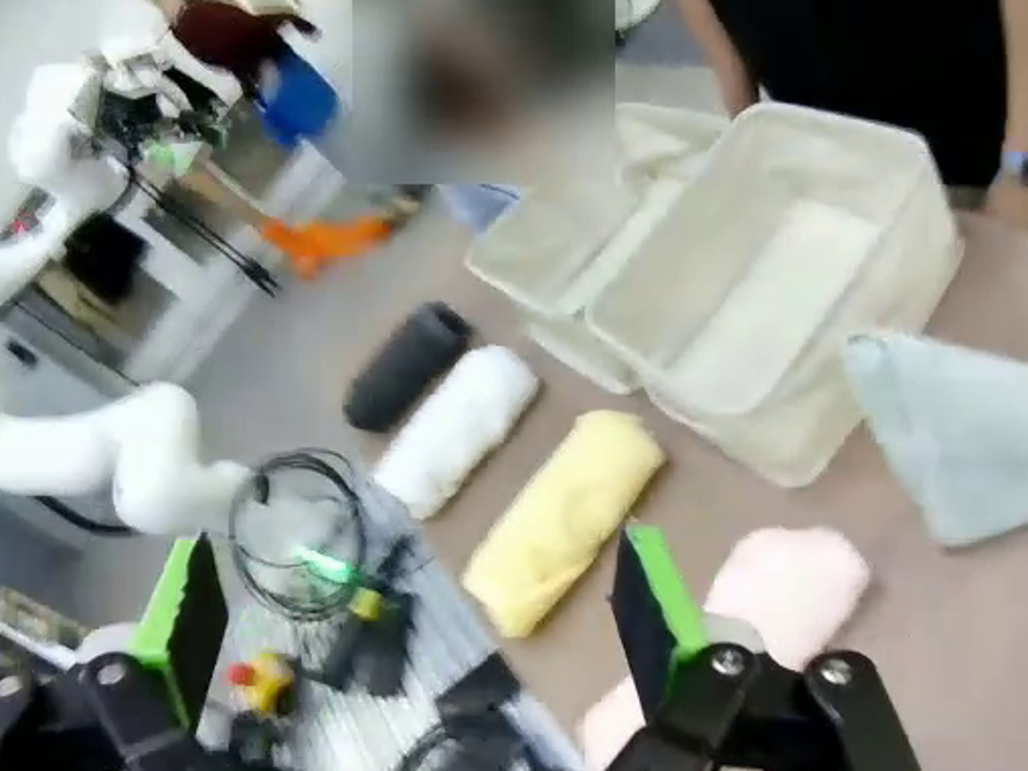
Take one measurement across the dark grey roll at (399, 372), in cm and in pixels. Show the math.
True size ≈ 21.0 cm
Edges: (351, 424), (456, 314)
Apparent size = √((456 − 351)² + (424 − 314)²) = 152 px
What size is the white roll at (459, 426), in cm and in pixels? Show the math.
True size ≈ 20.5 cm
Edges: (398, 499), (517, 358)
Apparent size = √((517 − 398)² + (499 − 358)²) = 185 px
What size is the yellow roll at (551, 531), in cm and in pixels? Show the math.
True size ≈ 21.9 cm
Edges: (487, 615), (639, 420)
Apparent size = √((639 − 487)² + (615 − 420)²) = 247 px
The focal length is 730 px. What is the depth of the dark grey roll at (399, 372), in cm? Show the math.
Distance = focal length × true size ÷ apparent size = 730 × 21.0 ÷ 152 = 100.9 cm
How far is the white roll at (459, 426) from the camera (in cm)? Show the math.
Distance = focal length × true size ÷ apparent size = 730 × 20.5 ÷ 185 = 80.9 cm
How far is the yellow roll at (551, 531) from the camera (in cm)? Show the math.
Distance = focal length × true size ÷ apparent size = 730 × 21.9 ÷ 247 = 64.7 cm
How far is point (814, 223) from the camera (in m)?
0.67
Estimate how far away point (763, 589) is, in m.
0.44
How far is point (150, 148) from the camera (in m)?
0.88
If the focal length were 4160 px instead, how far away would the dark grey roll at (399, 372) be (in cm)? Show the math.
Distance = focal length × true size ÷ apparent size = 4160 × 21.0 ÷ 152 = 574.7 cm
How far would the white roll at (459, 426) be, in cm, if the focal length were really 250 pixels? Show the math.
Distance = focal length × true size ÷ apparent size = 250 × 20.5 ÷ 185 = 27.7 cm
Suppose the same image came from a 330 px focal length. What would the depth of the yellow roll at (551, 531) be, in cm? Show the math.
Distance = focal length × true size ÷ apparent size = 330 × 21.9 ÷ 247 = 29.3 cm
